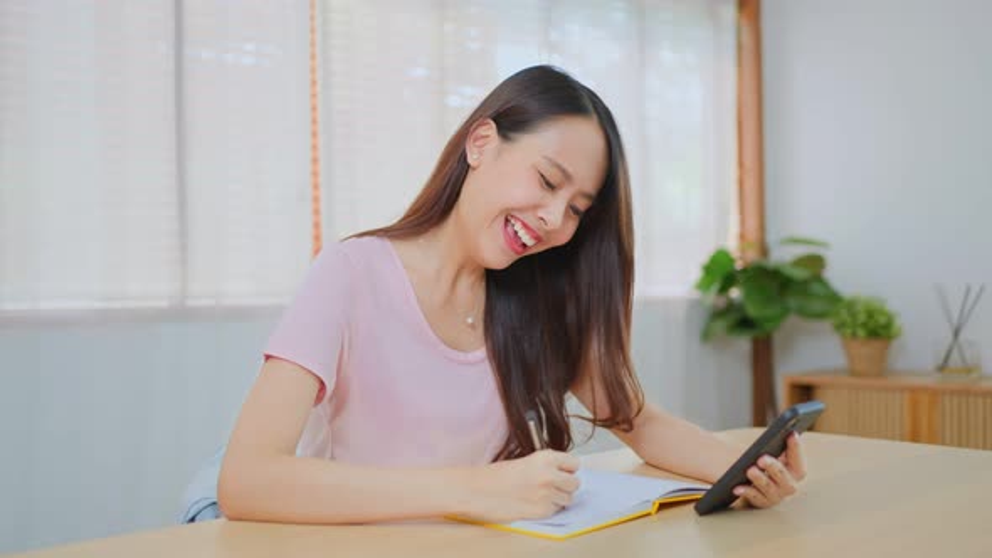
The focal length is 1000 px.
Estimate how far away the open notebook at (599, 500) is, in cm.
123.5
